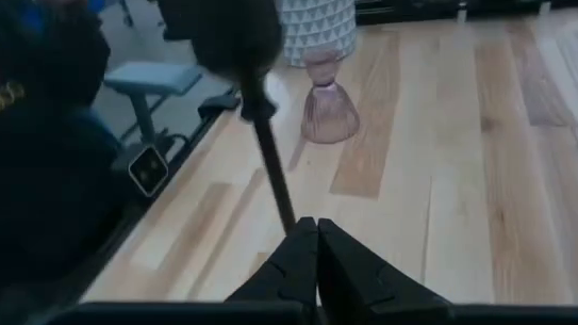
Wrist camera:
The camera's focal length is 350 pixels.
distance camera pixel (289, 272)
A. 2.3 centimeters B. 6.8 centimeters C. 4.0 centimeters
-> B
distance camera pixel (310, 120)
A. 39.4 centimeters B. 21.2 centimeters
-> A
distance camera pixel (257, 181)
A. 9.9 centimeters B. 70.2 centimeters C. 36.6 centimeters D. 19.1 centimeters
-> C
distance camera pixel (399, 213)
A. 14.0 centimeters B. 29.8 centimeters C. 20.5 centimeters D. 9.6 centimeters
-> B
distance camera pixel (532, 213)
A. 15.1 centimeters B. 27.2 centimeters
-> B
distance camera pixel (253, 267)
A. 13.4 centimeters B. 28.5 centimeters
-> B
